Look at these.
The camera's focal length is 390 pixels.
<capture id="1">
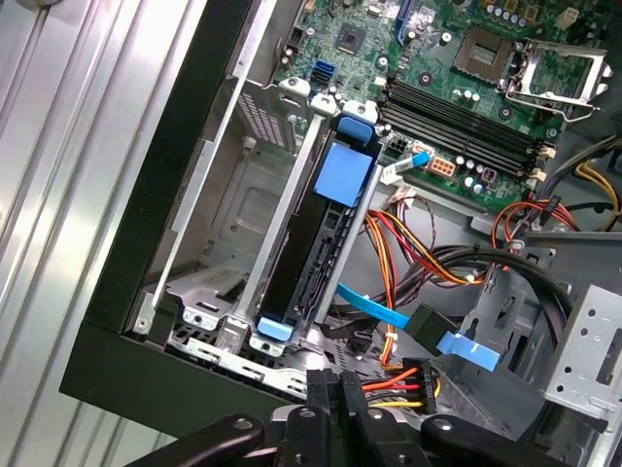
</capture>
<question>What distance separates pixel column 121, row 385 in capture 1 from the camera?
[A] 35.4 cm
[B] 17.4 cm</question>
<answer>B</answer>
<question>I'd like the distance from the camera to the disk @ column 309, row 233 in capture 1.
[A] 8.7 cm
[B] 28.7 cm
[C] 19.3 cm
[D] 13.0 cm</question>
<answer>C</answer>
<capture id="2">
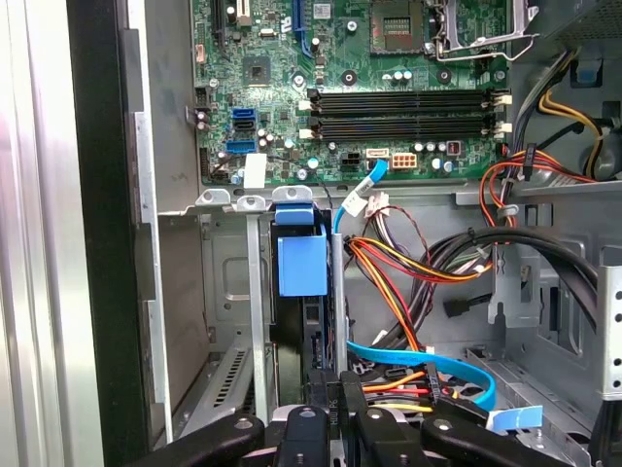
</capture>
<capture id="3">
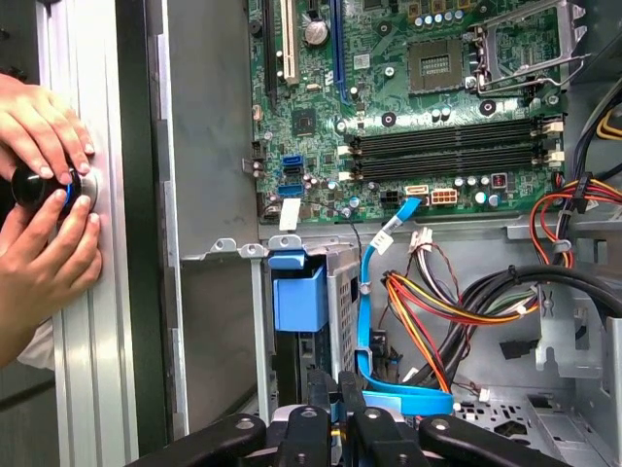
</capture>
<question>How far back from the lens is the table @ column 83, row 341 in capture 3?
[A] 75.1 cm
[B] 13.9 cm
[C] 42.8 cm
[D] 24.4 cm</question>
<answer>C</answer>
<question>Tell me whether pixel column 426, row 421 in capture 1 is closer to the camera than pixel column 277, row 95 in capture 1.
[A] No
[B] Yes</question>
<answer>B</answer>
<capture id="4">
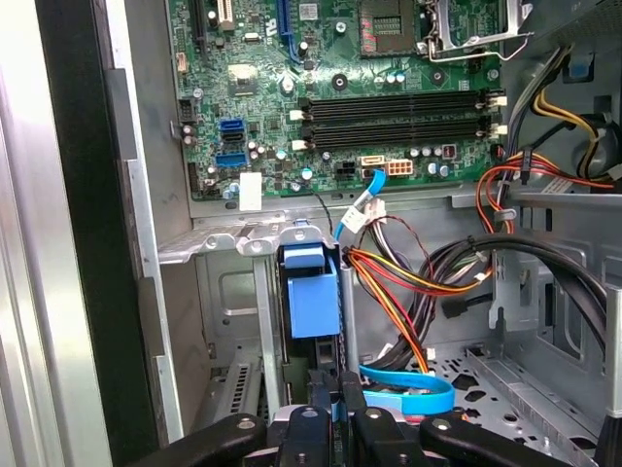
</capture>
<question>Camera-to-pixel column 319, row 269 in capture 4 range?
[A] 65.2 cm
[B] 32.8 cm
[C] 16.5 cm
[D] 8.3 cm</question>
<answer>C</answer>
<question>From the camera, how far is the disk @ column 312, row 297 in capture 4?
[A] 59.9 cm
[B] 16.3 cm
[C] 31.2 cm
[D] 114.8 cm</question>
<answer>B</answer>
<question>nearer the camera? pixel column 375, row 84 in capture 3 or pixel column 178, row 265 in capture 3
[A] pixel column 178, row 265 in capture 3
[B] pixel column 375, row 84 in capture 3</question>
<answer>A</answer>
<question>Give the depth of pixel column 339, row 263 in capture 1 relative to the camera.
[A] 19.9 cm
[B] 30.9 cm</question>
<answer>A</answer>
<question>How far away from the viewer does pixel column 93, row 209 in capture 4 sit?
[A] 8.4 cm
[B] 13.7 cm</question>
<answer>B</answer>
